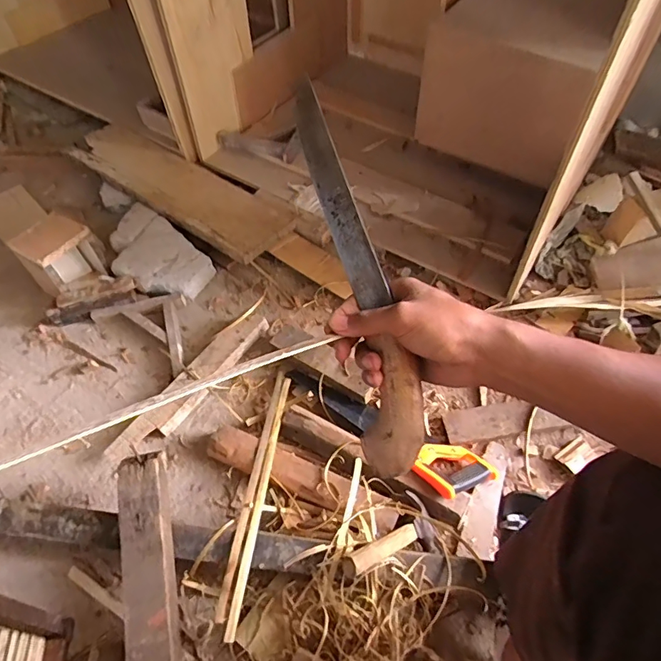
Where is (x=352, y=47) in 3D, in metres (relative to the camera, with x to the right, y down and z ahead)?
(0.080, -0.972, 1.645)

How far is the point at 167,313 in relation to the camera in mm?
1061

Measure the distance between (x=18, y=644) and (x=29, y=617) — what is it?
0.201 feet

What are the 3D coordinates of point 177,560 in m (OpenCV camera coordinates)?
(-0.245, 0.369, 0.747)

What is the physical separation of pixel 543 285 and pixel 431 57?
0.590 metres

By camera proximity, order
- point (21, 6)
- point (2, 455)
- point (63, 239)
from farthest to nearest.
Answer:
point (21, 6), point (63, 239), point (2, 455)

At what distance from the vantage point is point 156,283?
3.579 feet

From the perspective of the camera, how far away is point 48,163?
140.5cm

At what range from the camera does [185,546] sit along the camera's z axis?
29.64 inches

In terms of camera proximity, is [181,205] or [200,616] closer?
[200,616]

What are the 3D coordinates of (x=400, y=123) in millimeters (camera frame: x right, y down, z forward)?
(204, -596, 1359)

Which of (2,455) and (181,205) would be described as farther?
(181,205)

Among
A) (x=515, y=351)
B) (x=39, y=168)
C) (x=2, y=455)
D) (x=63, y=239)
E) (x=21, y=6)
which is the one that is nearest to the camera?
(x=515, y=351)

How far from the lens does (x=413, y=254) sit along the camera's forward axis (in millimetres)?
1127

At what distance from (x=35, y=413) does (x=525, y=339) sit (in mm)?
983

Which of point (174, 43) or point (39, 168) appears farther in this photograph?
point (39, 168)

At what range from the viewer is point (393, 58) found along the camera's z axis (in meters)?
1.587

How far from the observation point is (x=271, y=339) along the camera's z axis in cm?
98.7

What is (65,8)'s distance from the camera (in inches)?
66.99

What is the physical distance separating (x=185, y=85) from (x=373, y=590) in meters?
1.183

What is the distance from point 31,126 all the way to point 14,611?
143.6cm

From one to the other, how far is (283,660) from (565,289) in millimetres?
927

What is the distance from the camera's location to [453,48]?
1.018m
